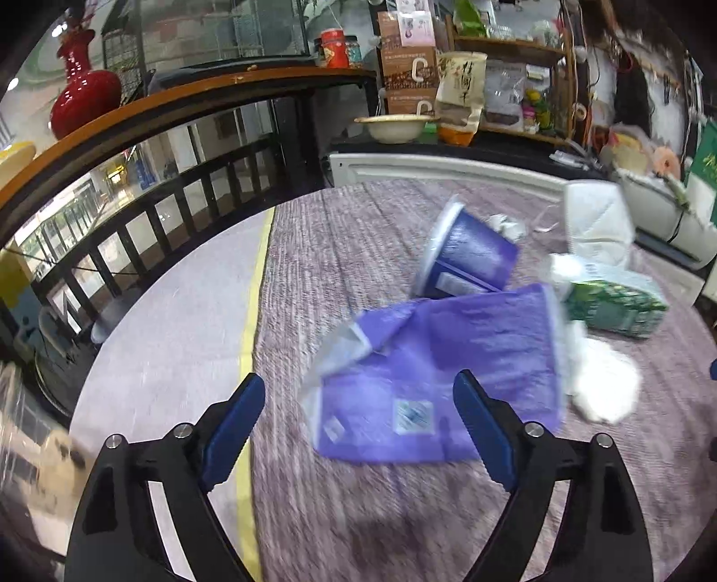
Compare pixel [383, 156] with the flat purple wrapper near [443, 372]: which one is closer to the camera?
the flat purple wrapper near [443, 372]
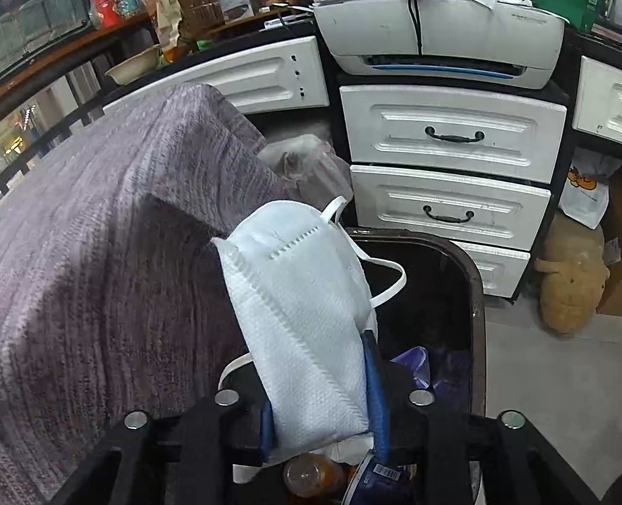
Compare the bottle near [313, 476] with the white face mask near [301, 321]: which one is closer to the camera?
the white face mask
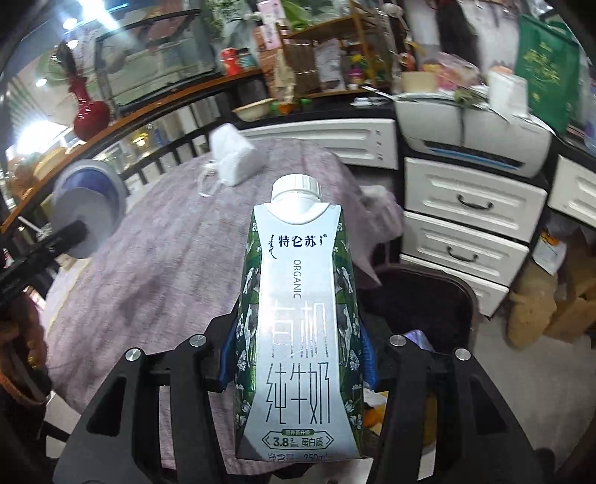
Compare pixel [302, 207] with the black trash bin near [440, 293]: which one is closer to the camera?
pixel [302, 207]
